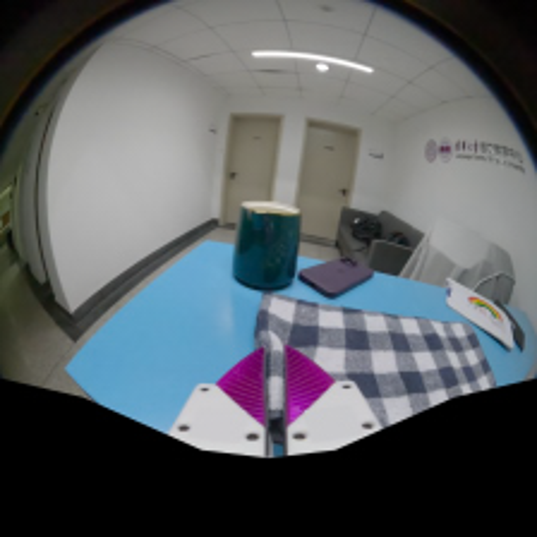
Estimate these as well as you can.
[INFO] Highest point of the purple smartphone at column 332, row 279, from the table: 1.5cm.
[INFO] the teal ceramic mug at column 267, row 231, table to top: 11.6cm.
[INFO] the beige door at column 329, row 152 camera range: 309.1cm.
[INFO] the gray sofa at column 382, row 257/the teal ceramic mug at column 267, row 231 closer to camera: The teal ceramic mug.
